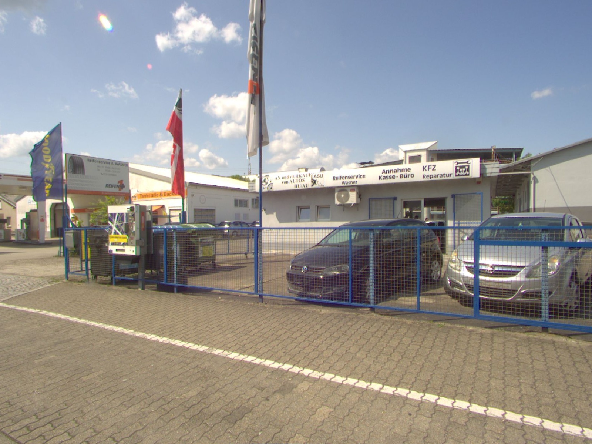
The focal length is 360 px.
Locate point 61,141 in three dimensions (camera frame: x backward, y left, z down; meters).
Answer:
(-16.59, 11.07, -3.65)

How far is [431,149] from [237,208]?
5308 centimetres

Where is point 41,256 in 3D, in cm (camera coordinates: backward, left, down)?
(-1654, 1212, 156)

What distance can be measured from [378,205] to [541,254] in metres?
9.46

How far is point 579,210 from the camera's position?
27690 mm

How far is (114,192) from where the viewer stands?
10374mm

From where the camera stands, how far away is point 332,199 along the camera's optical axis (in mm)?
15700

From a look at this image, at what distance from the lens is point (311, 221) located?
16.2 metres

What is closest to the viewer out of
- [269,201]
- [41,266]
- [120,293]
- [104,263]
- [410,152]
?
[120,293]

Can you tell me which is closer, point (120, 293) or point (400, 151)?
point (120, 293)

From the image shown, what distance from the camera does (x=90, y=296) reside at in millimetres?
6865

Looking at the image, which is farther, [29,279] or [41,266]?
[41,266]

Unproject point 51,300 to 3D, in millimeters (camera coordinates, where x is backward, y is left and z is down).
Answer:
(-6716, 4725, 1449)

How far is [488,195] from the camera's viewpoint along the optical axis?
13.0 metres

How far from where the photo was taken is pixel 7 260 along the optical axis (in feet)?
46.7

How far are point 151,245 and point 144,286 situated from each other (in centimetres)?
94

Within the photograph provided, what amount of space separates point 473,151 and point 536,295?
73.9 meters

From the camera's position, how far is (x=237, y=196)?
3556 cm

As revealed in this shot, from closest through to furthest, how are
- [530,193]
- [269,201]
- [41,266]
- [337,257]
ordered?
[337,257] < [41,266] < [269,201] < [530,193]

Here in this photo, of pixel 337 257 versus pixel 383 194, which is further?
pixel 383 194

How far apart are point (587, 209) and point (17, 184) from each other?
4118 centimetres

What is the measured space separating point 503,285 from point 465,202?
343 inches

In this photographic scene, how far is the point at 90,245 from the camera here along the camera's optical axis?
972cm
